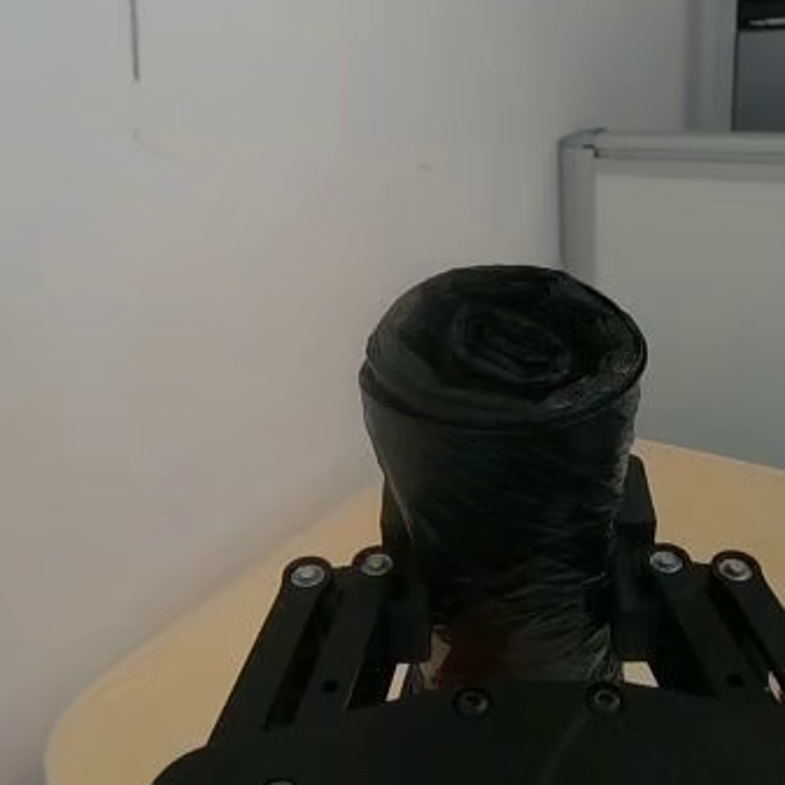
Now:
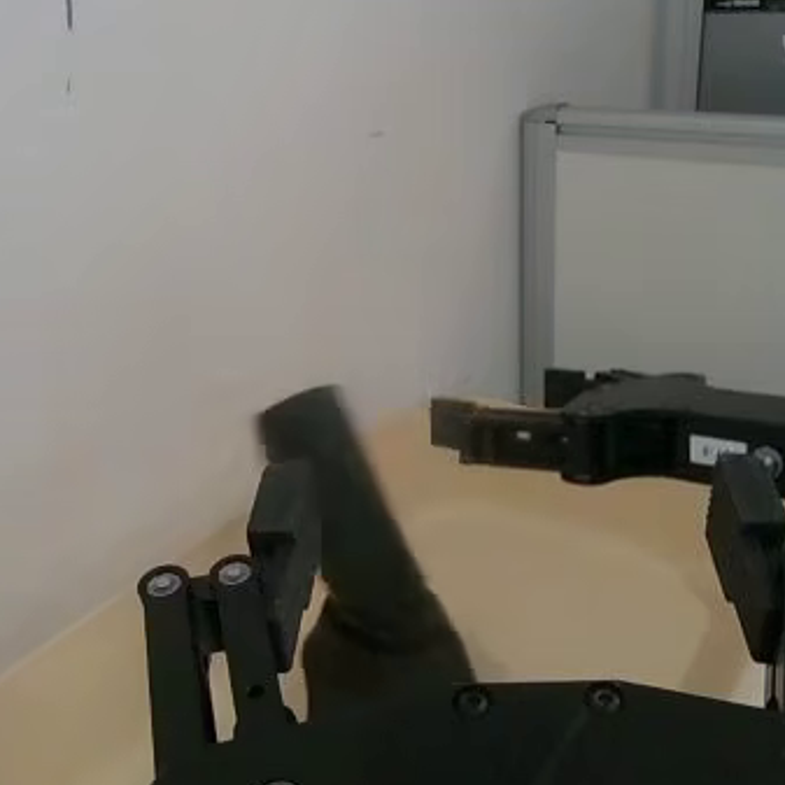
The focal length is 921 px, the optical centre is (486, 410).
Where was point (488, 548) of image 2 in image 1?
hidden
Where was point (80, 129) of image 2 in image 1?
[148, 171]
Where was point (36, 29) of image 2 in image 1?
[108, 80]
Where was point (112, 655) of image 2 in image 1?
[183, 671]
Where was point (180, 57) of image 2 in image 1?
[239, 100]
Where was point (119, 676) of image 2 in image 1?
[190, 691]
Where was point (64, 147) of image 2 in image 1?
[133, 189]
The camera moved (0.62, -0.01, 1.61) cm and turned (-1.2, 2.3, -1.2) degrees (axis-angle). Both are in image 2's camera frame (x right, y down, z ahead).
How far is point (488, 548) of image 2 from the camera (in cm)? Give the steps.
Match in image 1: hidden, so can't triangulate
Estimated depth ≈ 57.5 cm
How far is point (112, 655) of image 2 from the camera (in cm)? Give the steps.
Match in image 1: (183, 671)
Lens distortion: small
With the camera's turn undone = (183, 671) rotated by (1.2, -2.3, 1.2) degrees = (138, 647)
Parallax in x = 138 - 112 = 26 px
Pixels from centre = 138 - 486 = -348 px
Depth = (focal length × move right - pixels from centre × move ahead) / parallax = (921 × 0.62 - (-348) × 1.61) / 26 = (571.02 - (-560.28)) / 26 = 1131.3 / 26 = 43.5 cm
